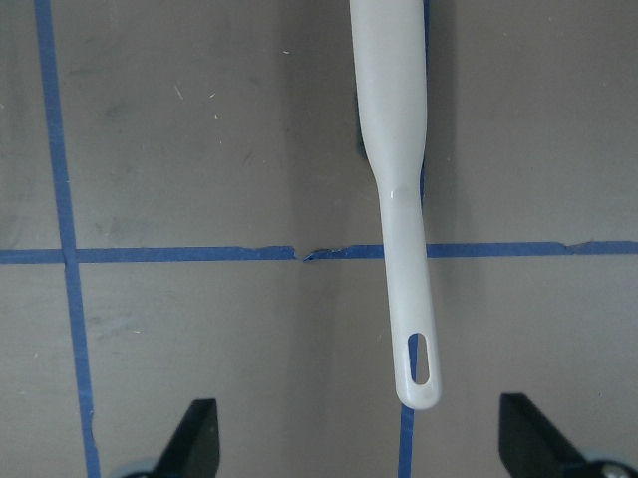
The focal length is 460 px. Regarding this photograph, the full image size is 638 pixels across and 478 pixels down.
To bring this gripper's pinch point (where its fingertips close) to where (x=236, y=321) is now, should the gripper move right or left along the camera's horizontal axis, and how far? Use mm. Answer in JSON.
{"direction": "left", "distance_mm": 72}

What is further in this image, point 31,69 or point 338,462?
point 338,462

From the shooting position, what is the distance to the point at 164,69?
294 mm

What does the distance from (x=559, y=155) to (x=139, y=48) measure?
0.285m

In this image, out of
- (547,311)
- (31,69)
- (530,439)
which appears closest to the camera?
(530,439)

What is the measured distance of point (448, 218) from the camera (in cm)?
32.1

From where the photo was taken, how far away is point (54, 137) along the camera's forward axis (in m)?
0.300

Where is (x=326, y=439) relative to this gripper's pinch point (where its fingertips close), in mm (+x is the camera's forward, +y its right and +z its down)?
(194, -8, 95)

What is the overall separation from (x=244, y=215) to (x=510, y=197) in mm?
184

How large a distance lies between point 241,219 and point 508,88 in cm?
19.8

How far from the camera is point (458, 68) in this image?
0.985ft

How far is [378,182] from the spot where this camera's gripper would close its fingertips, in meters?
0.139

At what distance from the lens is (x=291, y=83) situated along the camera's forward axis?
29.9 cm

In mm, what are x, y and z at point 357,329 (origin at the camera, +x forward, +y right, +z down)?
(336, 27, 64)

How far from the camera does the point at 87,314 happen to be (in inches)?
12.83

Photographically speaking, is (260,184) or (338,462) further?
(338,462)

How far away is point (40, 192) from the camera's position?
1.008 feet

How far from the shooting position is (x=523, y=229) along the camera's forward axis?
1.067 ft

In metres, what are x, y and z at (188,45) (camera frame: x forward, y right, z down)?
(0.292, -0.083, -0.123)

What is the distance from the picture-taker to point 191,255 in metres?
0.320

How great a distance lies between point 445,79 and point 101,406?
336mm

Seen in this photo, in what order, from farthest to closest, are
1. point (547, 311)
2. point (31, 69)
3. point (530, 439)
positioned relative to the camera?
point (547, 311) > point (31, 69) > point (530, 439)

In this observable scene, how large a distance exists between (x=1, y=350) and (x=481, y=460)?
0.369m

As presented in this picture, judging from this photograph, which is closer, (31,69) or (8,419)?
(31,69)

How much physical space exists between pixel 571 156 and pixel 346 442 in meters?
0.264

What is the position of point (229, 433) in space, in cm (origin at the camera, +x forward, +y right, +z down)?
(35.0, -6.9, 14.6)

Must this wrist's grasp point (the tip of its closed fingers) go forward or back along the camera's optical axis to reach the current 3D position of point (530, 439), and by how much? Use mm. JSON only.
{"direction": "back", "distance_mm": 36}
